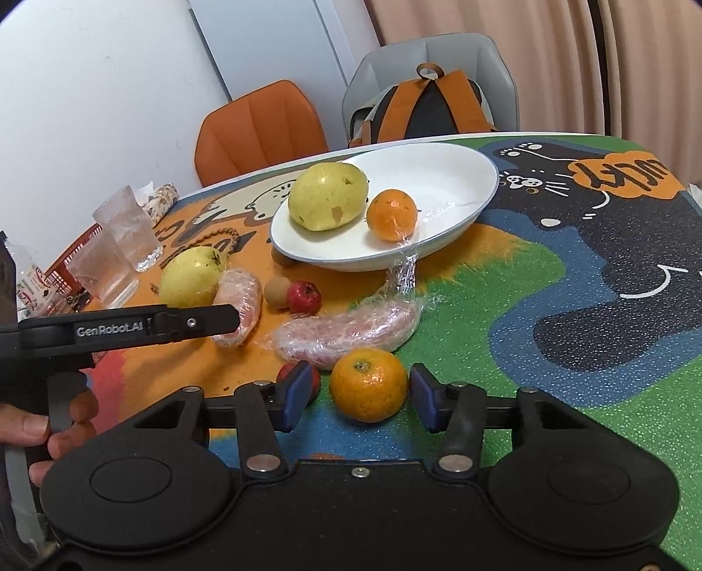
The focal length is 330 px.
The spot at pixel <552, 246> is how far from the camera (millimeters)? It's 216 mm away.
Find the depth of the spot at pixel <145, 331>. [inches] Maybe 5.3 in.
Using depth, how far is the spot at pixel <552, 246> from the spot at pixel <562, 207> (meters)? Around 0.061 m, point to point.
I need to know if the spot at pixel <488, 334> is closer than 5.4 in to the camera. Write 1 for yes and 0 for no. 0
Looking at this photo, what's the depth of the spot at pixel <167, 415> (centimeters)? Roughly 7.5 cm.
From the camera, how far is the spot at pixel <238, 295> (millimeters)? 249 mm or so.
